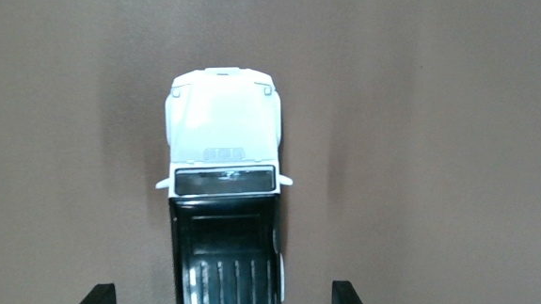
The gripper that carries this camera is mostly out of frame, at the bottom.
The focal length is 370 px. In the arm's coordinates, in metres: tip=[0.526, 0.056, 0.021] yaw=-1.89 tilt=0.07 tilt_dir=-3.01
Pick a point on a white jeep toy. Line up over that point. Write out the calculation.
White jeep toy: at (228, 299)
Where the gripper would land: (226, 290)
Offset right in the image ≈ 0.001 m
Offset up in the image ≈ 0.007 m (measured parallel to the ground, though from here the point appears below the landing spot)
Image right, in the arm's axes = (cos(yaw), sin(yaw)) = (cos(-1.89), sin(-1.89)) = (-0.314, -0.949)
Image up, in the arm's axes = (-sin(yaw), cos(yaw)) = (0.949, -0.314)
Move = offset right · image right + offset up · image up = 0.001 · (-0.314, -0.949) + 0.007 · (0.949, -0.314) = (0.006, -0.003) m
Target = tip + move = (0.526, 0.056) + (0.006, -0.003) = (0.532, 0.053) m
Length of the move = √(0.006² + (-0.003)²) = 0.007 m
Lined up before the move (within 0.02 m)? 0.007 < 0.02, so yes
